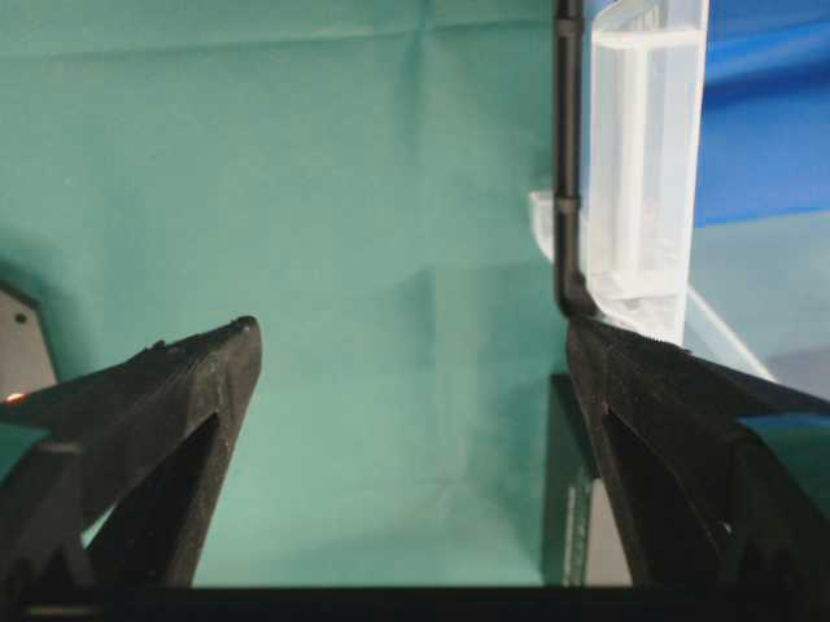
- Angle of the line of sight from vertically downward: 27 deg
